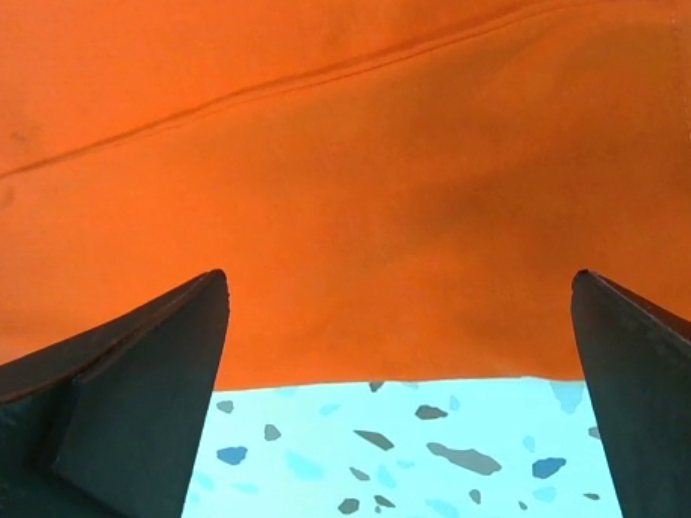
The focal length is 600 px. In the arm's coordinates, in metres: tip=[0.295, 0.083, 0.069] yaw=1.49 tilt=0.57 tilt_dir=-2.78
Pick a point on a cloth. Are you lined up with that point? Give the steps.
Cloth: pixel (363, 79)
Going straight down, the gripper lands at: (446, 206)
Error right in the picture ~ -0.027 m
Error up in the picture ~ 0.042 m
Picture right, in the arm's axes = (cos(yaw), sin(yaw)) = (cos(1.49), sin(1.49)) = (0.081, 0.997)
Picture up, in the arm's axes = (-sin(yaw), cos(yaw)) = (-0.997, 0.081)
Move = error right * picture right + error up * picture up = -0.027 * (0.081, 0.997) + 0.042 * (-0.997, 0.081) = (-0.044, -0.024) m
Target = tip + move = (0.295, 0.083) + (-0.044, -0.024) = (0.251, 0.059) m
Distance to move = sqrt((-0.044)**2 + (-0.024)**2) = 0.050 m
Lined up (within 0.02 m)? 0.050 >= 0.02, so no
